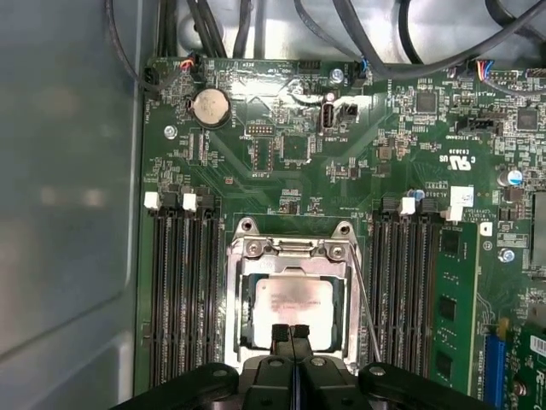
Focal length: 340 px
In this picture, how far from the camera is pixel (84,245) (cm)? Answer in JSON.
Answer:
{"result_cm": 14.6}
How far away from the viewer does pixel (461,328) sit (cm)? Answer in JSON.
Answer:
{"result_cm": 16.4}
What depth would a depth sensor at the camera report for pixel (209,120) (cm)? Answer in JSON.
Answer:
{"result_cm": 18.9}
